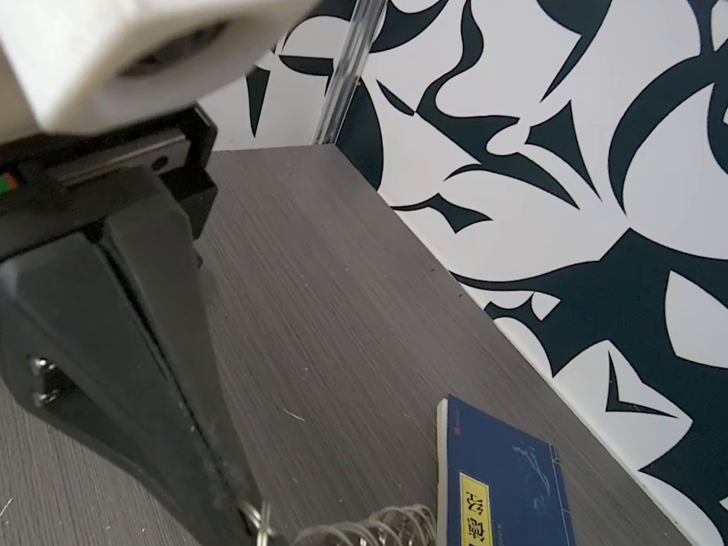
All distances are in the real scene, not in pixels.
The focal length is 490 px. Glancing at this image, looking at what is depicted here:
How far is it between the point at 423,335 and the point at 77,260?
21.58 inches

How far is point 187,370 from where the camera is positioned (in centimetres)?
10.4

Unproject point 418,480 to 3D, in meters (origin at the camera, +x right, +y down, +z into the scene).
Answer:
(0.047, 0.184, 0.472)

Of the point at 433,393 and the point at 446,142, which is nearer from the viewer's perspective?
the point at 433,393

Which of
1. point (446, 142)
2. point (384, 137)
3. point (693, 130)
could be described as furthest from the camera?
point (384, 137)

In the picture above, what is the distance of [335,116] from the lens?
89.3 centimetres

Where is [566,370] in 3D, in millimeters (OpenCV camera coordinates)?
(241, 115, 667)

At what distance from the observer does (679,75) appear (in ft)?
1.812

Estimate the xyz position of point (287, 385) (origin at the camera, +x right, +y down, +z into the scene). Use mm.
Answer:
(-81, 108, 485)

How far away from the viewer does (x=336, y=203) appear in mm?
755

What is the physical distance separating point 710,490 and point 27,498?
2.124 ft

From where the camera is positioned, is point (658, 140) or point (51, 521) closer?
point (51, 521)

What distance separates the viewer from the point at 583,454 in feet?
1.928

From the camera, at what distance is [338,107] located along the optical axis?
884 millimetres

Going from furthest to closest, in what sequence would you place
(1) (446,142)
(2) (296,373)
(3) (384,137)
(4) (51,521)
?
(3) (384,137) > (1) (446,142) > (2) (296,373) > (4) (51,521)

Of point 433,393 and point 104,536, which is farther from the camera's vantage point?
point 433,393

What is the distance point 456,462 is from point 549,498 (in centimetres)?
9.8

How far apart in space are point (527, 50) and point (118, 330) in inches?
26.19

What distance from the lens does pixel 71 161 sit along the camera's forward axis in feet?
0.348

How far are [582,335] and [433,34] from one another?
1.428 ft

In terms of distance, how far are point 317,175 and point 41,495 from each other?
58.6cm

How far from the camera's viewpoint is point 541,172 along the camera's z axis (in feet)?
2.180

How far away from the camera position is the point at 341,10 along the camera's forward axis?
0.790 m
